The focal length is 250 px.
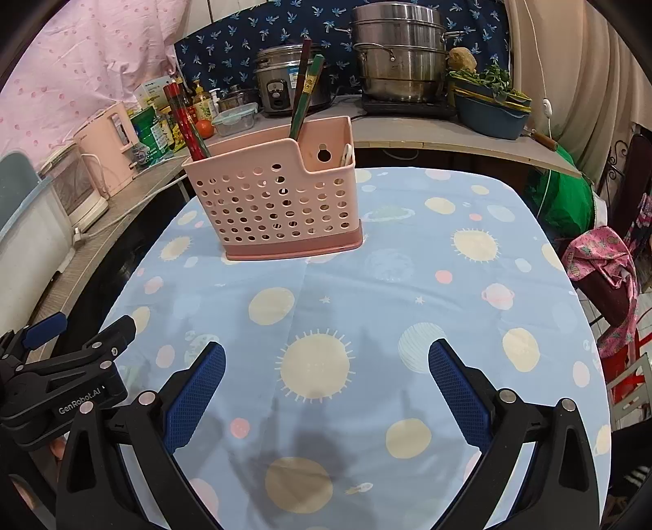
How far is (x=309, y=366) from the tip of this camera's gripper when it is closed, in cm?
9.7

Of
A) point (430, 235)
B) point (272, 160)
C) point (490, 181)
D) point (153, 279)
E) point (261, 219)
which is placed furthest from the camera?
point (490, 181)

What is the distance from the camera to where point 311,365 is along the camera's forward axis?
213mm

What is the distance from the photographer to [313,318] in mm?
246

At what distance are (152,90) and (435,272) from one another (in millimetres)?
1222

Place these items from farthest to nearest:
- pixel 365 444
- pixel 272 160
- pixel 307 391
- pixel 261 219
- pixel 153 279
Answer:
pixel 153 279 → pixel 261 219 → pixel 272 160 → pixel 307 391 → pixel 365 444

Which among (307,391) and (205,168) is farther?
(205,168)

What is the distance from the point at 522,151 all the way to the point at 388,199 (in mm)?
444

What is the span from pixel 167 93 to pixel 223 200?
0.526ft

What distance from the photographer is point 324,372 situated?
20.7cm

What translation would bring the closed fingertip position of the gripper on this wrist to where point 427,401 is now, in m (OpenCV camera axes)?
(0.079, 0.066, 0.044)

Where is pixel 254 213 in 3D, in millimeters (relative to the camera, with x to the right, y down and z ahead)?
(-82, -67, 267)

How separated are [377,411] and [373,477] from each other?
56mm

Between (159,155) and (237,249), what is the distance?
63.6cm

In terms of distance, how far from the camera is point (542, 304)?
205 mm

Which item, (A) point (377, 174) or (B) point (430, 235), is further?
(A) point (377, 174)

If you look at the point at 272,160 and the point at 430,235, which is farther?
the point at 430,235

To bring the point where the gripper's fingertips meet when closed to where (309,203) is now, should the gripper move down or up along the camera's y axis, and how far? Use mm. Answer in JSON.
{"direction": "up", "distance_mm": 111}

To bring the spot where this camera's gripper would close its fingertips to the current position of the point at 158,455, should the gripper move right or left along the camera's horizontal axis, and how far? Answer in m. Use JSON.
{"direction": "left", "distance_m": 0.042}

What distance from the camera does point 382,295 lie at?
25.0 centimetres

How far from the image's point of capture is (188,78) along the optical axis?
0.788 meters

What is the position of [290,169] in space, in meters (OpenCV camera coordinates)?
(-0.036, -0.101, 0.228)

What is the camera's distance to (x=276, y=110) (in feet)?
2.249

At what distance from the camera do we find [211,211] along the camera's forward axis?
275 mm

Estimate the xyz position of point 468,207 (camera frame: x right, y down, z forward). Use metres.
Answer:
(0.214, -0.101, 0.333)

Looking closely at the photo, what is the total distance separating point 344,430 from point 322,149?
0.935ft

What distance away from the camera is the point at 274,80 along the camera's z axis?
604mm
